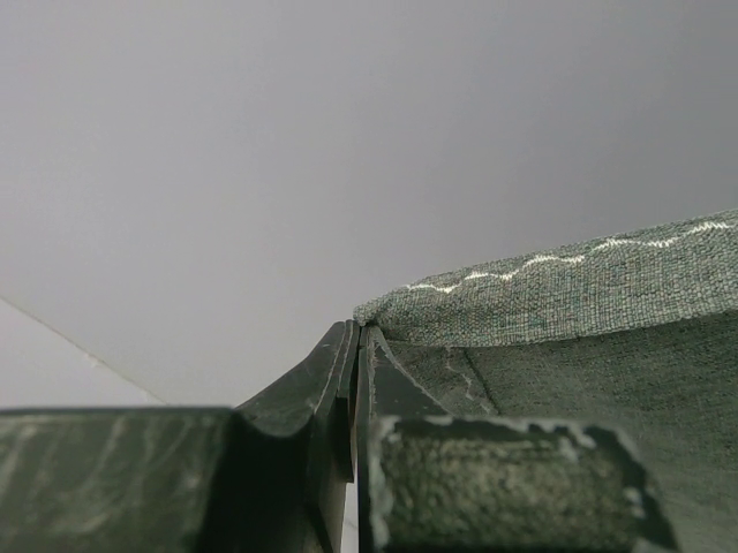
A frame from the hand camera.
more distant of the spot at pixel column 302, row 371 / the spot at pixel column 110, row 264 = the spot at pixel column 110, row 264
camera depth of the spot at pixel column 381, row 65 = 0.299 metres
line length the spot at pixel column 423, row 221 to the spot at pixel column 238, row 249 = 0.159 metres
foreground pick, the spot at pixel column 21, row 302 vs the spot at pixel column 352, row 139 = the spot at pixel column 352, row 139
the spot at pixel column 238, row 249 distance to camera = 0.384 metres
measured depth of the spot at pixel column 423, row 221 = 0.358 metres
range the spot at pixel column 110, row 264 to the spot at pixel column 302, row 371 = 0.372 metres
